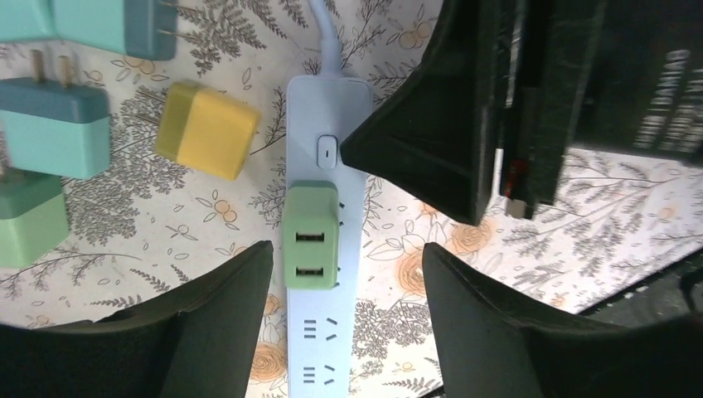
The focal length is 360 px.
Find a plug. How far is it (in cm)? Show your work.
Pixel: (311, 207)
Endpoints: (283, 235), (338, 235)
Apparent span = 338 − 283 = 55 px
True span ≈ 2.4 cm
Distance from the camera = focal length × true span / apparent span = 360 × 2.4 / 55 = 15.7 cm
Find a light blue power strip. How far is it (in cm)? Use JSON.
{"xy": [330, 99], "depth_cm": 17.9}
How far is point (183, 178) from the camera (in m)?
0.22
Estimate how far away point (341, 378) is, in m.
0.26
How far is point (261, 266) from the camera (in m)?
0.13
